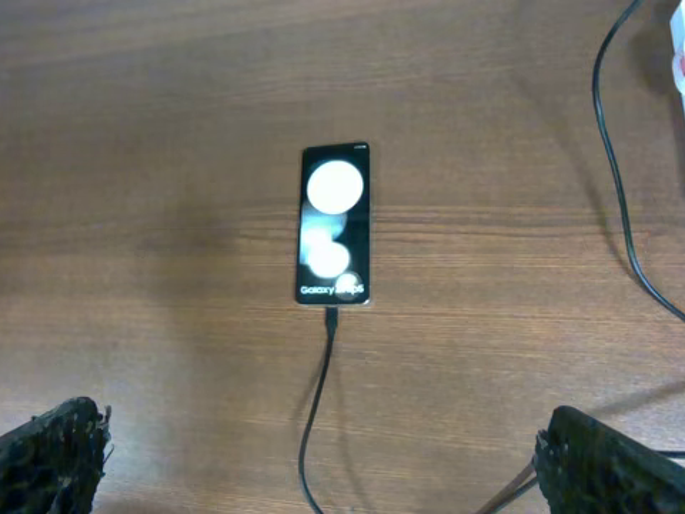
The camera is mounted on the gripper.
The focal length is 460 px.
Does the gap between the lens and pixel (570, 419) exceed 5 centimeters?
Yes.
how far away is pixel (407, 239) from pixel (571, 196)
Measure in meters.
The distance from pixel (571, 196) to pixel (407, 239) is 0.150 meters.
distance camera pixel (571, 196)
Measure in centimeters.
From where the picture was taken, pixel (571, 196) is about 42.0 centimeters away.
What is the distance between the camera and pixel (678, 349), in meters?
Looking through the camera, pixel (678, 349) is about 0.367 meters away.
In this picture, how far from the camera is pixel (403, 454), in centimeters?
Pixel (403, 454) appears at a camera distance of 38.5 centimeters.
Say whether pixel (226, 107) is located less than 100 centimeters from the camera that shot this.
Yes.
